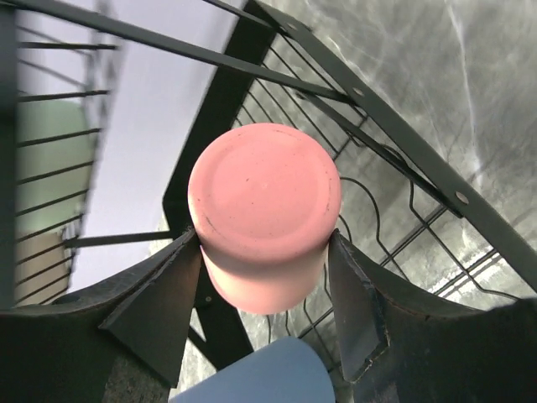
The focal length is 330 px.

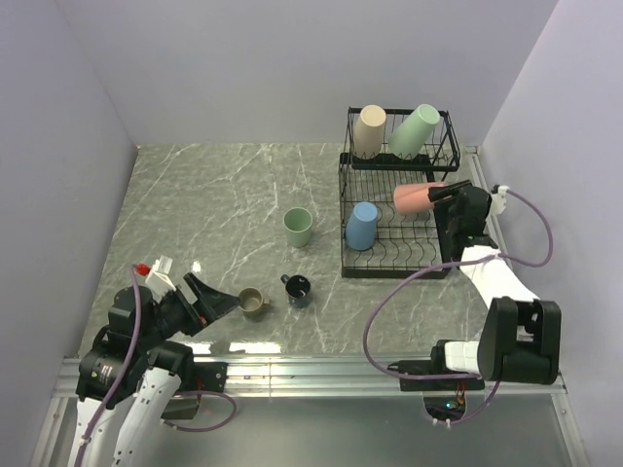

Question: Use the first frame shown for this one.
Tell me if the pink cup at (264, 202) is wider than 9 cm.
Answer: no

